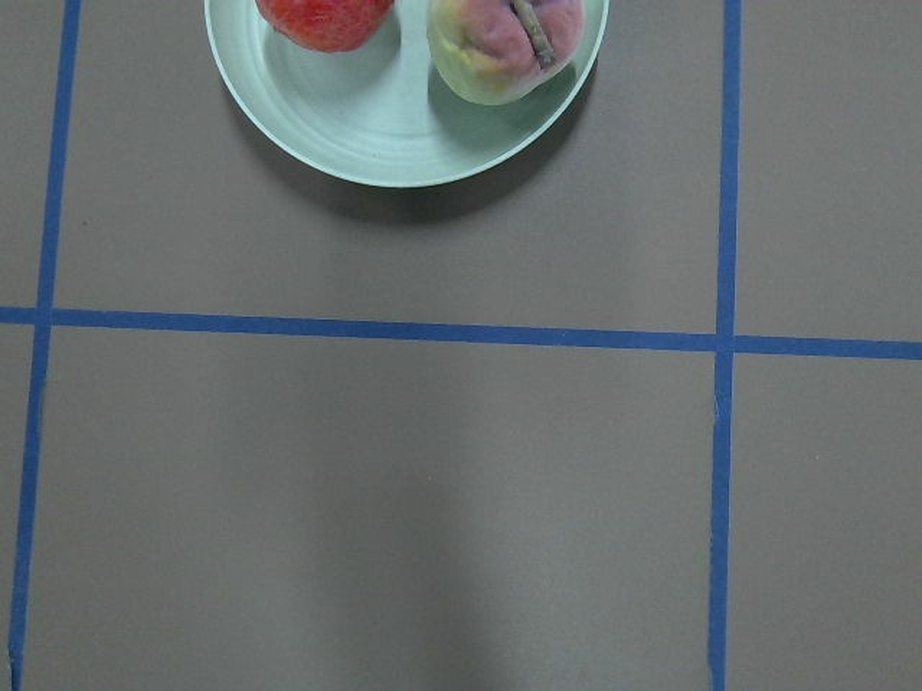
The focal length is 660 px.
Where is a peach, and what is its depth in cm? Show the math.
Position in the image: (494, 49)
Opposite edges: (431, 52), (574, 52)
Size in the image = 574 - 431 = 143 px
True size ≈ 7.4 cm
Depth = focal length × true size / size in the image = 660 × 7.4 / 143 = 34.2 cm
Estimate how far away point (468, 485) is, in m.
0.386
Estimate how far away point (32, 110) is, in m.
0.408
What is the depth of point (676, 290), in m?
0.386
